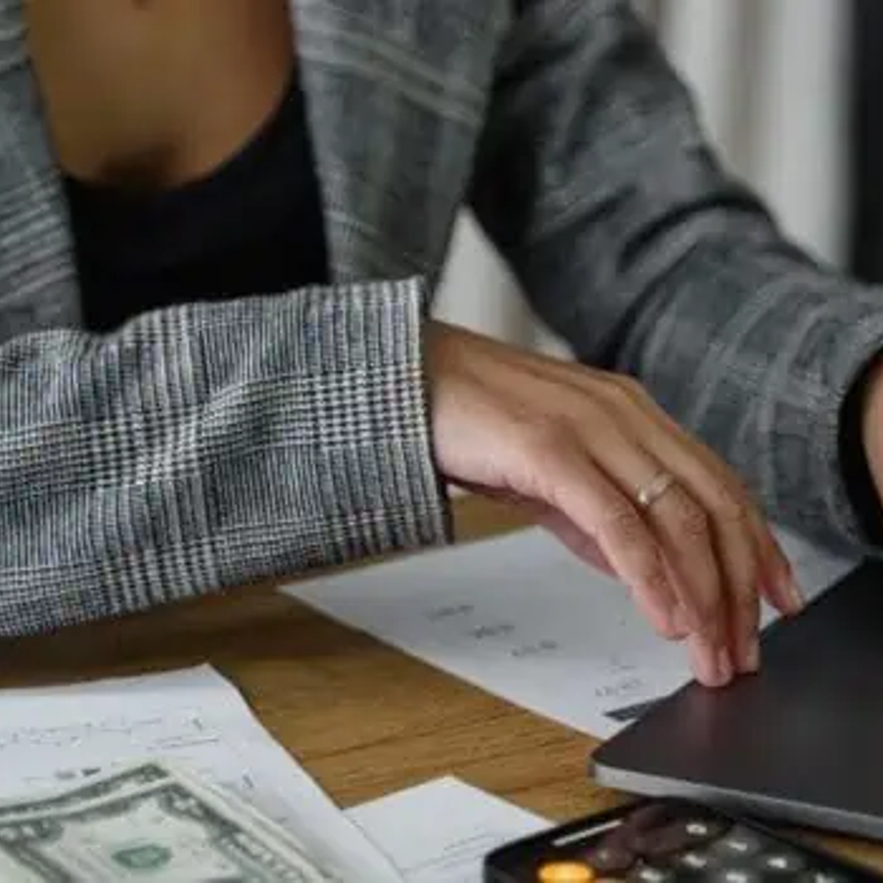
Please tell me the depth of the white paper document at column 528, row 624 as seen from the camera.
1.4 m
Estimate the real-world distance between the spot at pixel column 591, row 263 and the spot at pixel column 760, row 740.
0.4 m
The spot at pixel column 760, row 740 is how far from the camera?
1.3 m
What's the depth of the spot at pixel column 753, row 727 in this frame?
1.3 m
Estimate the camera's range to the spot at pixel column 591, row 263.
1.7 m
Quick one: depth of the spot at pixel column 551, row 715?
1.4 m
